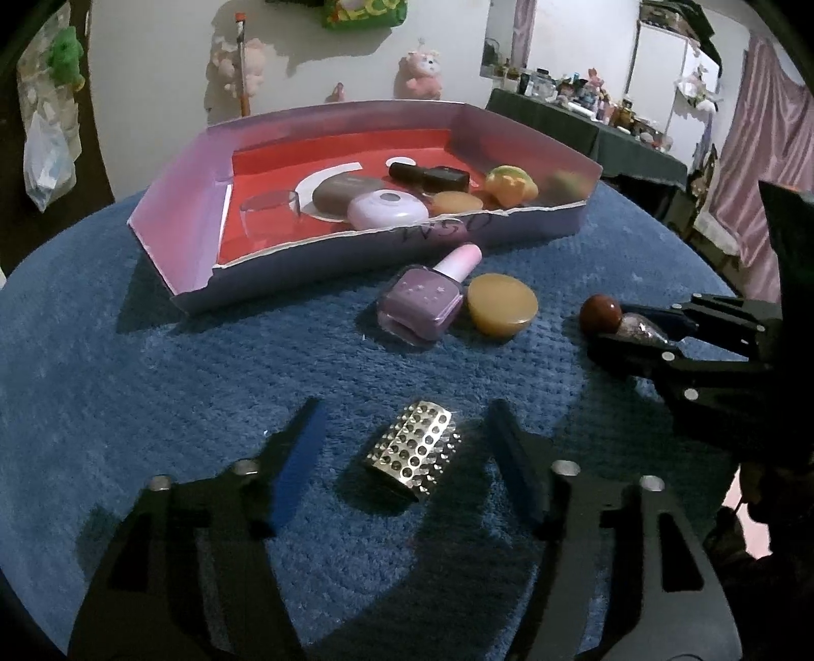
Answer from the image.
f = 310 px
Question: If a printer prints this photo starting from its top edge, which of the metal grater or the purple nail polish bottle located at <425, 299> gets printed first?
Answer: the purple nail polish bottle

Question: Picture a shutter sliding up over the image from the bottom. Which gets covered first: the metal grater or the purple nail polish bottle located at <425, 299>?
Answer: the metal grater

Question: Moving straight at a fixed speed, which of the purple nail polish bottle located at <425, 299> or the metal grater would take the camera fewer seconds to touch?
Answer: the metal grater

